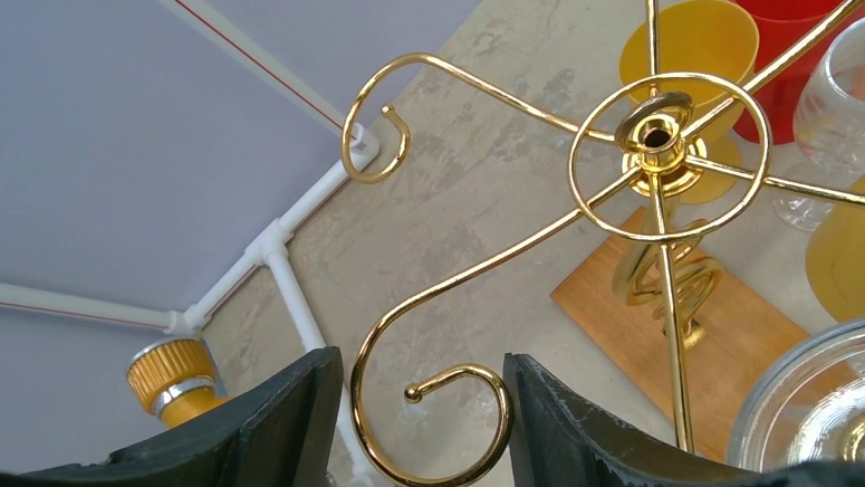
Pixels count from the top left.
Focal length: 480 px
the gold rack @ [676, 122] left or right of hand:
Right
TCP approach distance the gold rack:
39 millimeters
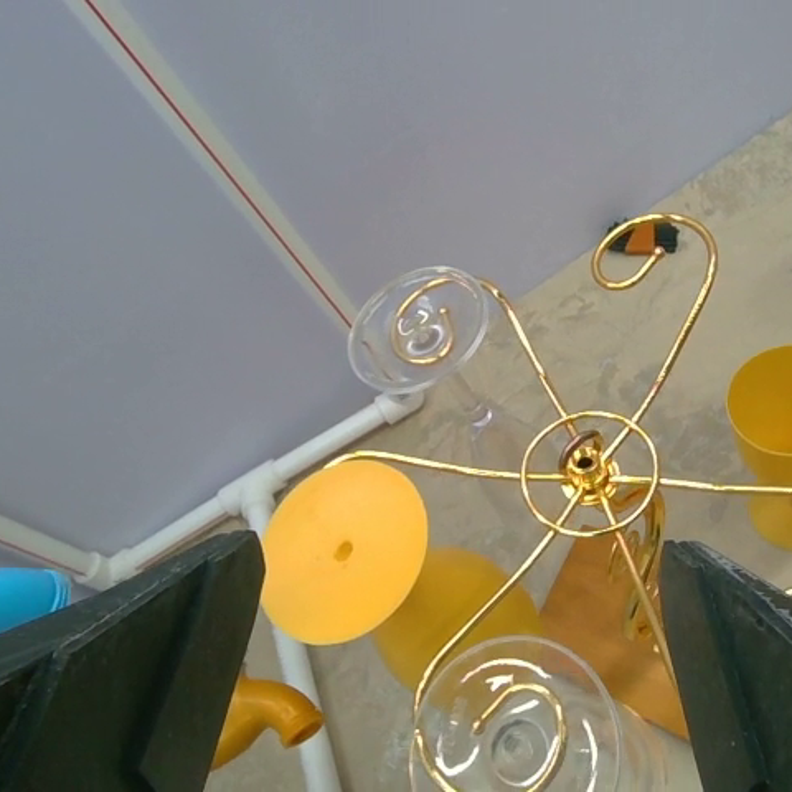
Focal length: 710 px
the gold rack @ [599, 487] left or right of hand:
Right
TCP approach distance the gold rack:
82 millimeters
